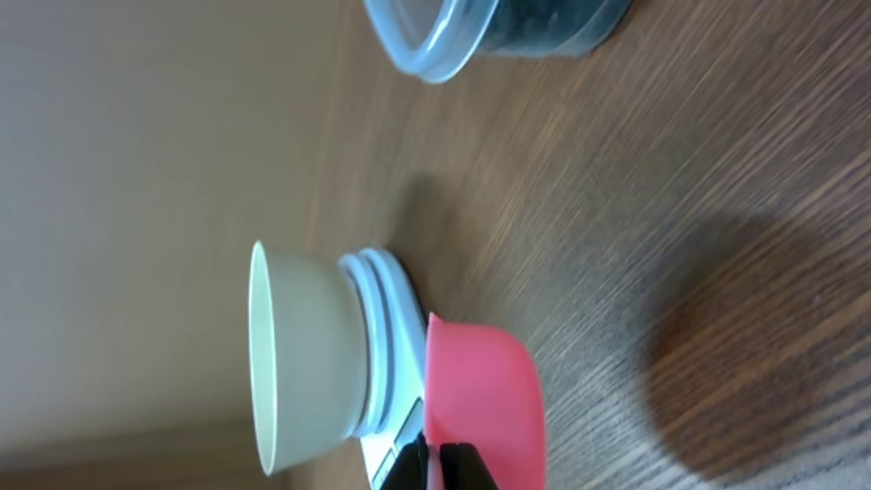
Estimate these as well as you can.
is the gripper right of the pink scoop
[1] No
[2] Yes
[1]
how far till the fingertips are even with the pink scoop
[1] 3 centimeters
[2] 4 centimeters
[2]
